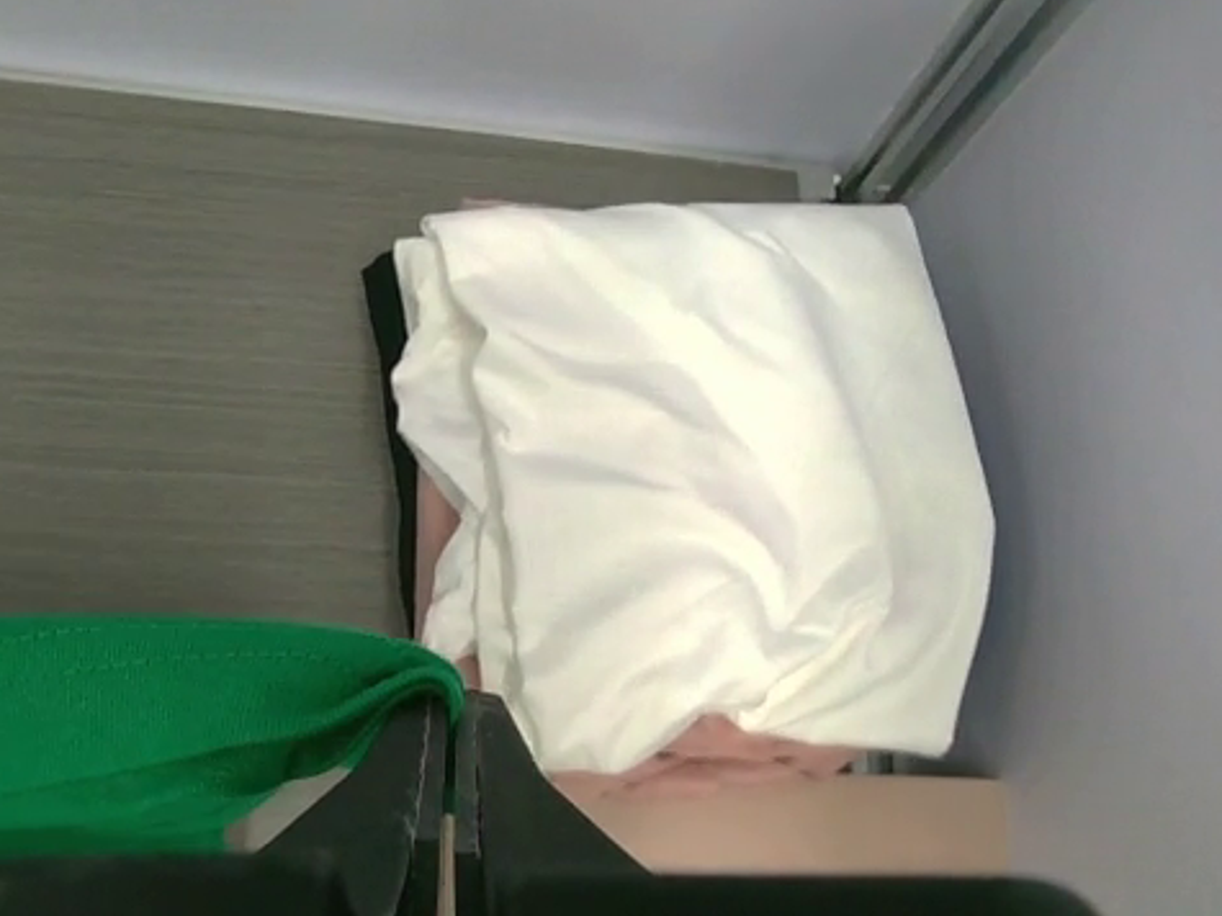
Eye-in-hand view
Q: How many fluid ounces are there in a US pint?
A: 16 fluid ounces
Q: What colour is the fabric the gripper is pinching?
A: Bright green
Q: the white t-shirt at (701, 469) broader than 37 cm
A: no
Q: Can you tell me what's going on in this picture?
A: A dark gripper holds a piece of green fabric beside a stack of folded cloth with a white piece on top, in the corner of a surface bordered by pale walls.
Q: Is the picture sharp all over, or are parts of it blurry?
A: It's a little soft overall, and the dark shape along the bottom edge is blurry.
